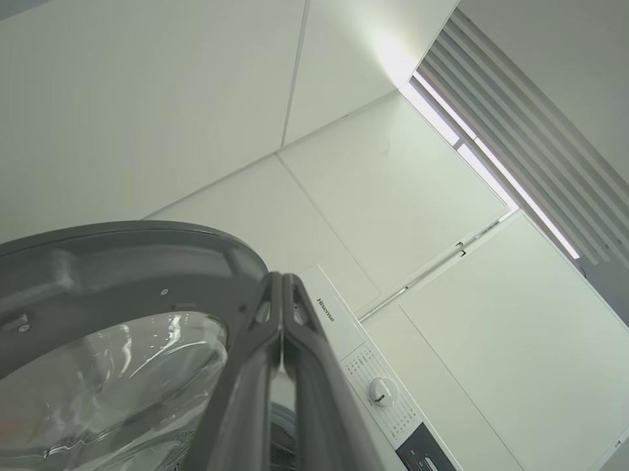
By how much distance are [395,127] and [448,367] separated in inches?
29.59

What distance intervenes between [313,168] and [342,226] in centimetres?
20.7

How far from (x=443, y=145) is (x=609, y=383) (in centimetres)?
84.1

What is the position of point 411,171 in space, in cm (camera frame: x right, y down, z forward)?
(30.8, -20.3, 107.5)

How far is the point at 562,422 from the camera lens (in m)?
0.918

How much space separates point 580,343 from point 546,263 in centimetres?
24.0

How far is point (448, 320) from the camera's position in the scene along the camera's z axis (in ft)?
3.150

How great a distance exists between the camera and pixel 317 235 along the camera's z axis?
38.42 inches

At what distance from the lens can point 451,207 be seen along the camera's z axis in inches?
41.70

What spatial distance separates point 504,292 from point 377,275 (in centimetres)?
37.9

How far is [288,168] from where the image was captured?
1.022 meters

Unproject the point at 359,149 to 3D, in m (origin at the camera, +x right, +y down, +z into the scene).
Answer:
(0.144, -0.278, 1.073)

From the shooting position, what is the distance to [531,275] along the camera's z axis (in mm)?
1031

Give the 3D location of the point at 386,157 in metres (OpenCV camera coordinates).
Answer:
(0.230, -0.249, 1.077)

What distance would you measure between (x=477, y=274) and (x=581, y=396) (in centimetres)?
42.3

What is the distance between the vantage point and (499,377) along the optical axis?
933 millimetres

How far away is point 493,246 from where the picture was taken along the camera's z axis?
1.040 m

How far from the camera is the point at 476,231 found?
104.9 cm
